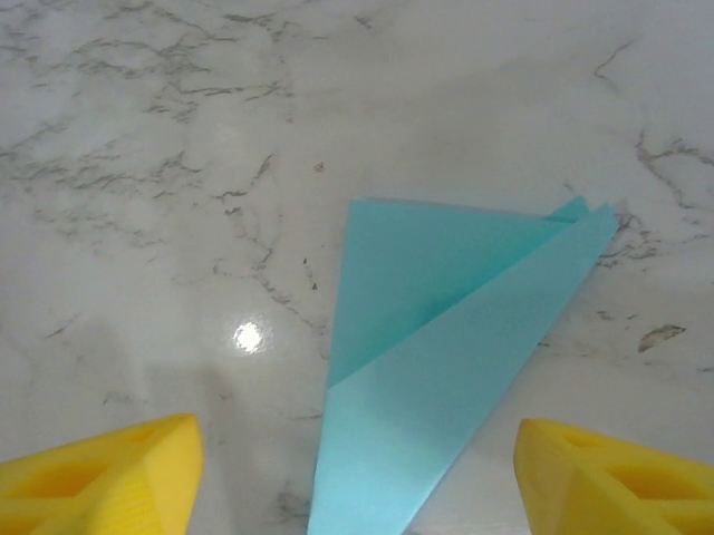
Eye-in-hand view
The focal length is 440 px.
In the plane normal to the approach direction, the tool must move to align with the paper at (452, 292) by 3 centimetres right and 0 centimetres up.
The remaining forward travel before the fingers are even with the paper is 6 centimetres.
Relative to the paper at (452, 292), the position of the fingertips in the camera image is lower.
